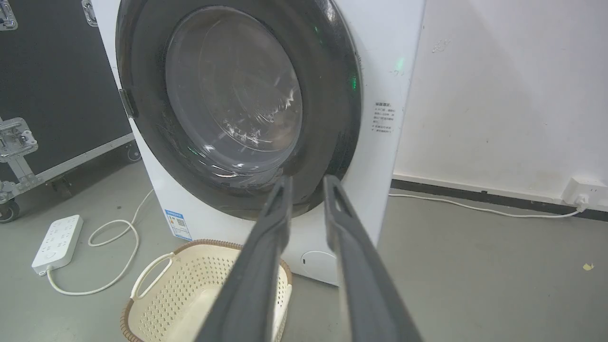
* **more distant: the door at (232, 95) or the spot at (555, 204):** the spot at (555, 204)
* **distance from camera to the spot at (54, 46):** 79.6 cm
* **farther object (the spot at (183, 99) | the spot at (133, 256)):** the spot at (133, 256)
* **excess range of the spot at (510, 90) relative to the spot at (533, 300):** 14.3 cm
